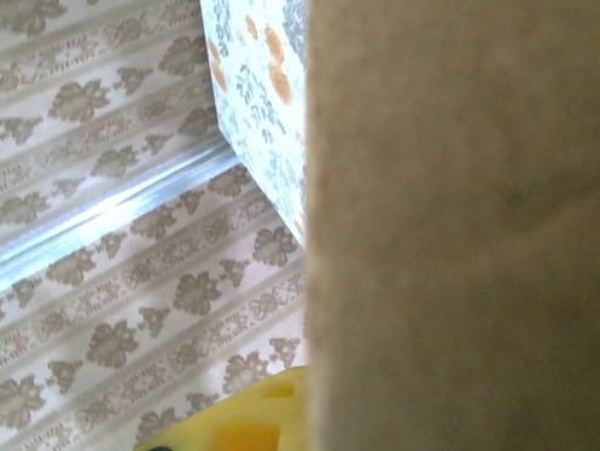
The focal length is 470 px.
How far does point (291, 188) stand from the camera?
56.0 centimetres

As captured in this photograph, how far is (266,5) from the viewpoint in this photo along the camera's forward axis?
36.6cm

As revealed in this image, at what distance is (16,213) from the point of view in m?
0.64

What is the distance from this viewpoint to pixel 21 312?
0.68 m

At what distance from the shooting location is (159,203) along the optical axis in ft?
2.48

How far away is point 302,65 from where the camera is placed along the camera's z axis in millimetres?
369

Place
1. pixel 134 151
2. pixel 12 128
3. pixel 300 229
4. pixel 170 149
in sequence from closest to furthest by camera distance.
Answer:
pixel 12 128, pixel 300 229, pixel 134 151, pixel 170 149

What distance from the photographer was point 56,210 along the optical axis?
27.00 inches

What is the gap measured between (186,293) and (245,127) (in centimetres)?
27.1

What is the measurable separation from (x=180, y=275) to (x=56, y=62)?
345 millimetres

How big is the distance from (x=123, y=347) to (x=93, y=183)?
0.24 m

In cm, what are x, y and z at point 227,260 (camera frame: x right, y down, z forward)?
(-11.1, 5.3, 73.2)

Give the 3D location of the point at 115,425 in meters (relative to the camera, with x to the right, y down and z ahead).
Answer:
(-0.246, 0.265, 0.640)

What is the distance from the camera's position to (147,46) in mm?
534

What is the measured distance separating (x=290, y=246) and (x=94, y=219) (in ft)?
0.98

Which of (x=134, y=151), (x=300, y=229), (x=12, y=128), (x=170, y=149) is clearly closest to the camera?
(x=12, y=128)

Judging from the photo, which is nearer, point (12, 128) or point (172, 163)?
point (12, 128)

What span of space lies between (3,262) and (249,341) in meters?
0.37

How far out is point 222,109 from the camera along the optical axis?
2.107 ft

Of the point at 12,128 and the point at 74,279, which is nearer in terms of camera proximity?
the point at 12,128

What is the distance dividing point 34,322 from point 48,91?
0.35 metres

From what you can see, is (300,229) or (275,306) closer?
(300,229)

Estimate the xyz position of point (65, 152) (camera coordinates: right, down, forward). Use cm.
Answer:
(-29.8, -9.2, 60.2)
